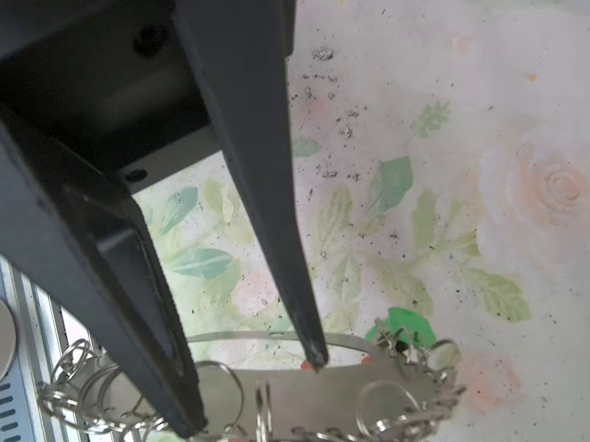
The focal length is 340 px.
In this image, the depth of the point at (479, 403) is roughly 25.5 centimeters.
In this image, the depth of the point at (439, 114) is roughly 30.6 centimeters.
In this image, the depth of the point at (480, 70) is roughly 31.3 centimeters.
In this image, the depth of the point at (513, 257) is roughly 27.8 centimeters.
In this image, the depth of the point at (348, 188) is roughly 29.5 centimeters.
